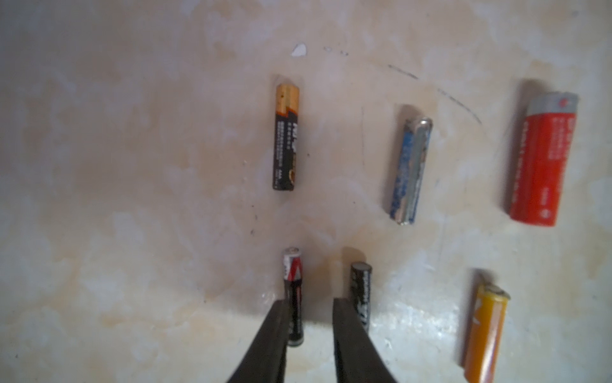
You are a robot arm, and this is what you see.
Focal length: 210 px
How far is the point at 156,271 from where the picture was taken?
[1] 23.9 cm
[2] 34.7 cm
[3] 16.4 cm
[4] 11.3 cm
4
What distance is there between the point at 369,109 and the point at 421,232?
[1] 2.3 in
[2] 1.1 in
1
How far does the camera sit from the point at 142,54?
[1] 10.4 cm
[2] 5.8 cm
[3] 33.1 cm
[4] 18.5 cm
1
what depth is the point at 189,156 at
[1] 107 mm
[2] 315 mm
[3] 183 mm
1
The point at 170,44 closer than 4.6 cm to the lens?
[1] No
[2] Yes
1
